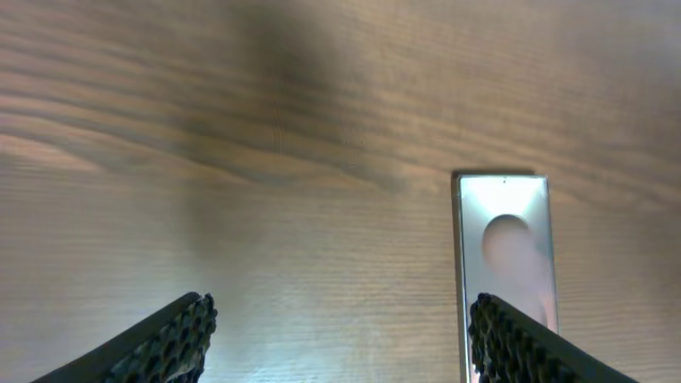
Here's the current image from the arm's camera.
forward gap from the gripper tips along the approach axis to the phone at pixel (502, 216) (centimetres): 14
the phone lateral offset from jaws (centimetres): 11 right
